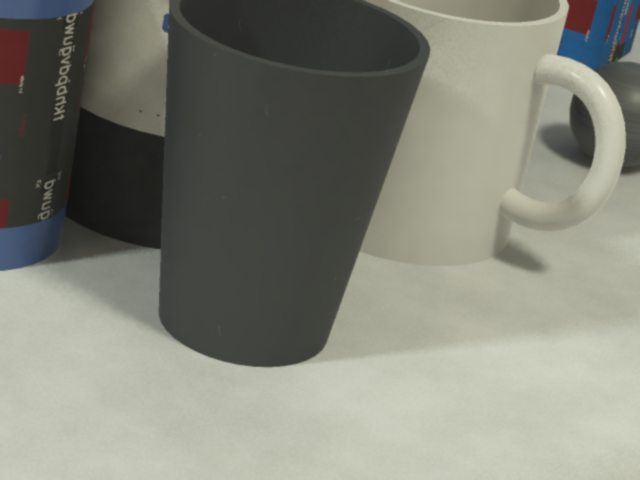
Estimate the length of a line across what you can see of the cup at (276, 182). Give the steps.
Physical size ≈ 6.4 cm
Edge pixels: (163, 178), (382, 186)
Apparent size = sqrt((382 - 163)^2 + (186 - 178)^2) = 219 px
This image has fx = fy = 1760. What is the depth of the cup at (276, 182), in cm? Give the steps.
Distance from the camera = focal length * physical size / apparent size = 1760 * 6.4 / 219 = 51.4 cm
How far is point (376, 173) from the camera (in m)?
0.503
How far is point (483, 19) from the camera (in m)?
0.644
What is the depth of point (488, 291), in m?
0.597
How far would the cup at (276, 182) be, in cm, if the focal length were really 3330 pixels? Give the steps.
Distance from the camera = focal length * physical size / apparent size = 3330 * 6.4 / 219 = 97.3 cm
